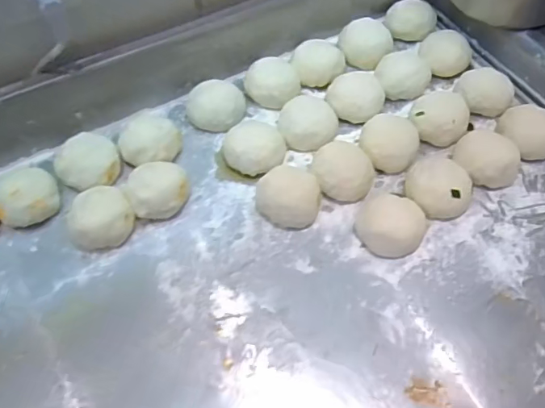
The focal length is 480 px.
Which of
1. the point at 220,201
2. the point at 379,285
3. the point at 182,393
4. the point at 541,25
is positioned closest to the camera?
the point at 182,393

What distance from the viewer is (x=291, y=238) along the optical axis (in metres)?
0.559

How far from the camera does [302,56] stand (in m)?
0.667

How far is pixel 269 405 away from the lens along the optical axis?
47.2 cm

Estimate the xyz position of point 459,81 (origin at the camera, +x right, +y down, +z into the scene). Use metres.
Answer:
(0.258, -0.169, 0.660)

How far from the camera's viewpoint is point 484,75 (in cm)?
64.4

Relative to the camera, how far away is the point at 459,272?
0.531 metres

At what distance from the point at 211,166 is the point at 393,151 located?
22.8 centimetres

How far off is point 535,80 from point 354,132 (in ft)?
0.842

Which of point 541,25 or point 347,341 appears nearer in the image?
point 347,341

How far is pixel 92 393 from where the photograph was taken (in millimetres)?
476

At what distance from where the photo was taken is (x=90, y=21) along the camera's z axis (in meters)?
0.523

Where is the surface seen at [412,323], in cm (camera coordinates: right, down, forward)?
(14.8, 12.6, 50.4)

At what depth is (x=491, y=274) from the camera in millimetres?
528

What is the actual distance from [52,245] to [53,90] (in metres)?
0.183

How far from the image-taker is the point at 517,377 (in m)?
0.476

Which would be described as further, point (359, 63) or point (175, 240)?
point (359, 63)

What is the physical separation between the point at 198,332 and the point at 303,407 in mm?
131

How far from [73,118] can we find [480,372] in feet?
1.823

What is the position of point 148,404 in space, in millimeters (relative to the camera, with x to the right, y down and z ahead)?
(-120, 195, 473)

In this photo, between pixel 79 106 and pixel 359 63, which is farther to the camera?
pixel 359 63

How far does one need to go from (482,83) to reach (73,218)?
541 millimetres

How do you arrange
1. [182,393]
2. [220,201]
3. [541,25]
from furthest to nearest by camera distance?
[541,25]
[220,201]
[182,393]
